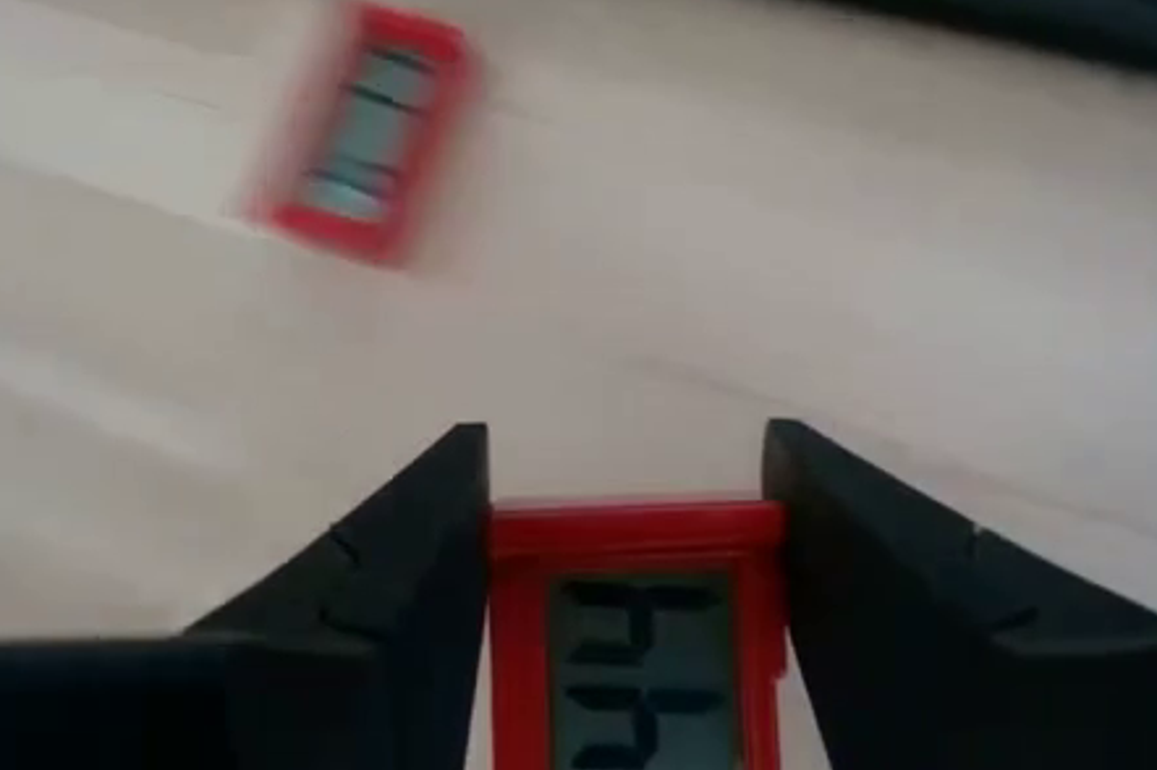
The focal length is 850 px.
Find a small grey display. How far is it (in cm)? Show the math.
Position in the image: (645, 711)
Edges: (551, 686), (735, 681)
Size in pixels = √((735 - 551)² + (686 - 681)²) = 184 px
Actual size ≈ 2.0 cm
Distance = focal length × actual size / size in pixels = 850 × 2.0 / 184 = 9.2 cm
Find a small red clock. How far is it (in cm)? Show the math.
Position in the image: (388, 98)
Edges: (326, 244), (420, 16)
Size in pixels = √((420 - 326)² + (244 - 16)²) = 247 px
Actual size ≈ 7.2 cm
Distance = focal length × actual size / size in pixels = 850 × 7.2 / 247 = 24.8 cm
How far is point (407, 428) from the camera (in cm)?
21.7
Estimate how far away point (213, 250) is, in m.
0.240
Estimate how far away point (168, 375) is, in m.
0.233
